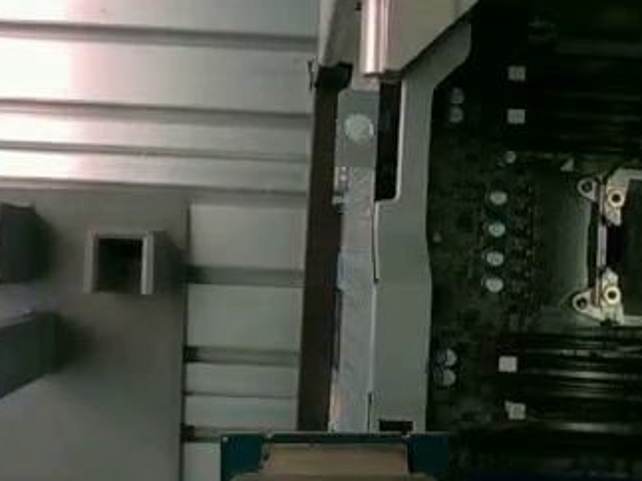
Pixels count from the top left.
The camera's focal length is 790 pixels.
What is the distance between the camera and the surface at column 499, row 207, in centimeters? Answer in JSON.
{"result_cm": 38.2}
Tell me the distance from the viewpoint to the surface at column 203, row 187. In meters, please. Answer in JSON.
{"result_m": 0.397}
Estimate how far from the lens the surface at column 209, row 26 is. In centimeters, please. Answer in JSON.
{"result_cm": 39.8}
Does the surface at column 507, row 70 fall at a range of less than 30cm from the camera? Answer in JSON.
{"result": false}
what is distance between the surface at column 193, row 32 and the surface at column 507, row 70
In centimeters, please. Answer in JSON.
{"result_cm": 15.7}
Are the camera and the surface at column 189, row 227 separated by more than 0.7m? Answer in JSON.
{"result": false}
